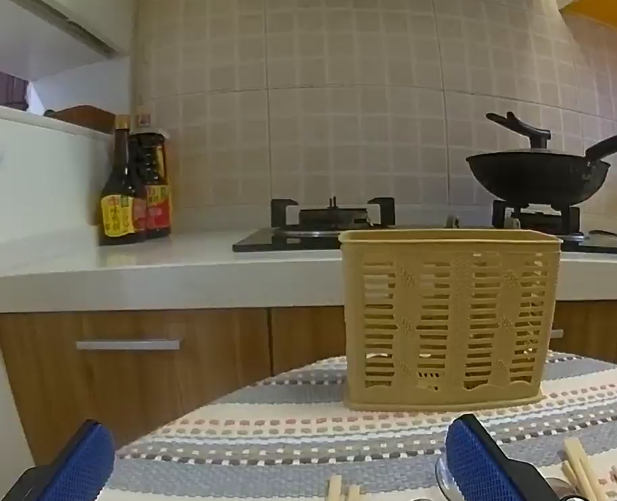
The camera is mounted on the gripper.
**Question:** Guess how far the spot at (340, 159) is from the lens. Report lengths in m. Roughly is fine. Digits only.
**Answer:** 1.03

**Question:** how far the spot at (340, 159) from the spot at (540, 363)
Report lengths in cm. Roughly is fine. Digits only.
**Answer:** 79

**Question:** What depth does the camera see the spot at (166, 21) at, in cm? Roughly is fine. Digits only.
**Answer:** 98

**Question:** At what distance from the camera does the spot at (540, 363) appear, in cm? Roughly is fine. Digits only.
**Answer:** 32

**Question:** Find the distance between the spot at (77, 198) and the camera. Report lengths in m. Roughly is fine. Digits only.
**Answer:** 0.73

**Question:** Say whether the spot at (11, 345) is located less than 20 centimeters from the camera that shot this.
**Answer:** No.

